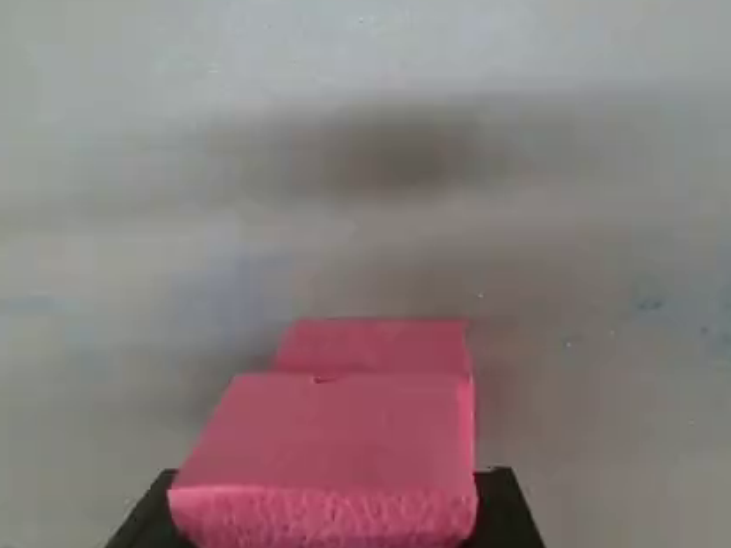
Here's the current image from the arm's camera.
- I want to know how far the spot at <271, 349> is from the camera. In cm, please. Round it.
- Roughly 26 cm.
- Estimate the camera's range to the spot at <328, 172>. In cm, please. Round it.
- 24 cm from the camera.
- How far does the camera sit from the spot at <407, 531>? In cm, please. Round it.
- Looks like 12 cm.
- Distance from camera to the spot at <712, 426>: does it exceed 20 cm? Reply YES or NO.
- YES.
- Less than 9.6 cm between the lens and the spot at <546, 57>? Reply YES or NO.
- NO.
